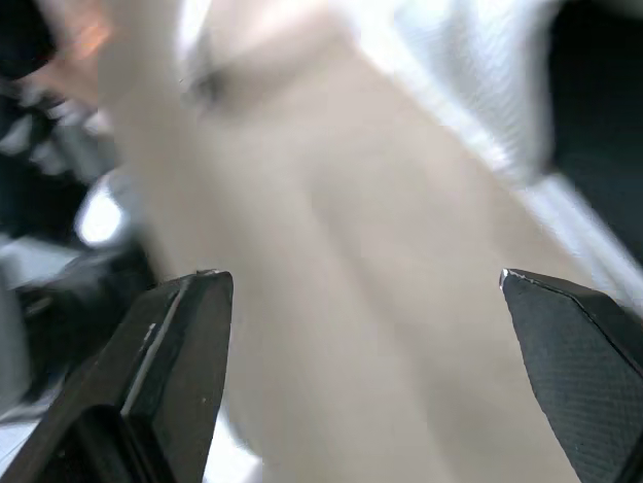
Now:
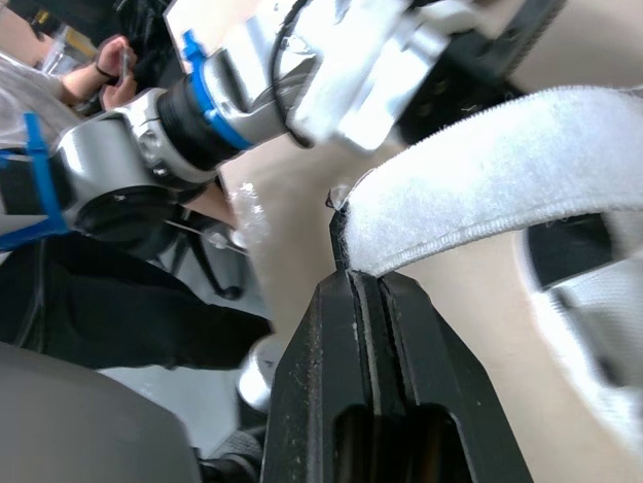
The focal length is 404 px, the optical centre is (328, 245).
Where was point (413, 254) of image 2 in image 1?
moved
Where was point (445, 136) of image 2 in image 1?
moved
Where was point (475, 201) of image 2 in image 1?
moved
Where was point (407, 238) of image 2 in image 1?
moved
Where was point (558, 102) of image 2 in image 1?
moved
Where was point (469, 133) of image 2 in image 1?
moved
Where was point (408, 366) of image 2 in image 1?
on the gripper
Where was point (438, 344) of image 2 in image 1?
on the gripper
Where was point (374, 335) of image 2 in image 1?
on the gripper
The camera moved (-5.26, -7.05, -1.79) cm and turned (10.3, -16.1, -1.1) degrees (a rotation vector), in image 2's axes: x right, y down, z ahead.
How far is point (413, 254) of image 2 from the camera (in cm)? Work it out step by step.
In image 1: it moved, so can't triangulate
Depth ≈ 8.1 cm
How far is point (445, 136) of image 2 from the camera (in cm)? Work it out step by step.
In image 1: it moved, so can't triangulate
Depth ≈ 7.8 cm
